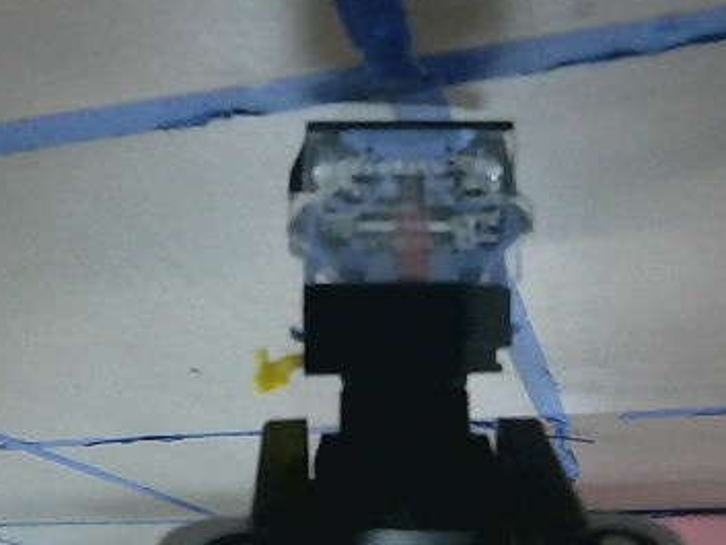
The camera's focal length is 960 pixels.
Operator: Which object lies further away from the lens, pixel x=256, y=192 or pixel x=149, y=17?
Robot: pixel x=256, y=192
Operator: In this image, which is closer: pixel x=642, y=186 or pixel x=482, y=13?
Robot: pixel x=482, y=13
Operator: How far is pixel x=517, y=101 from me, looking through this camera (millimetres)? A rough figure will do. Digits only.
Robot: 168
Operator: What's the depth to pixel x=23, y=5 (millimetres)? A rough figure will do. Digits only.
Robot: 144
